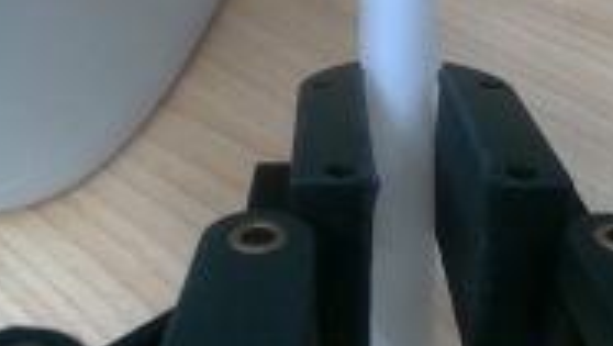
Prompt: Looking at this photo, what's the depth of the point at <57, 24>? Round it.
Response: 15 cm

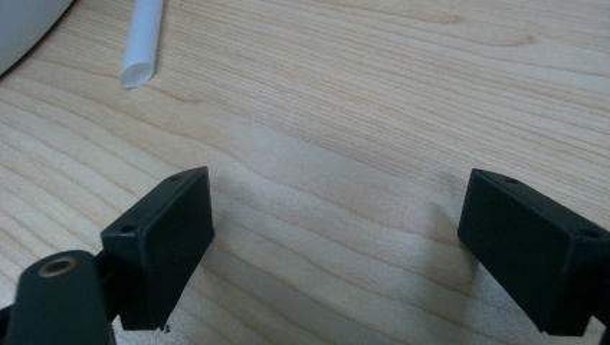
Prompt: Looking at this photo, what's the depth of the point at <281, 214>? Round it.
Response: 10 cm

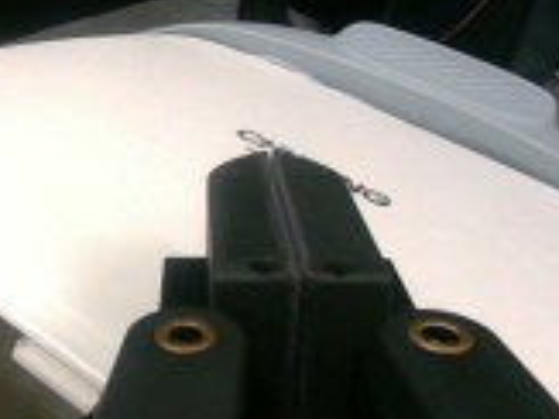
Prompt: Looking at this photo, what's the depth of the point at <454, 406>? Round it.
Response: 7 cm

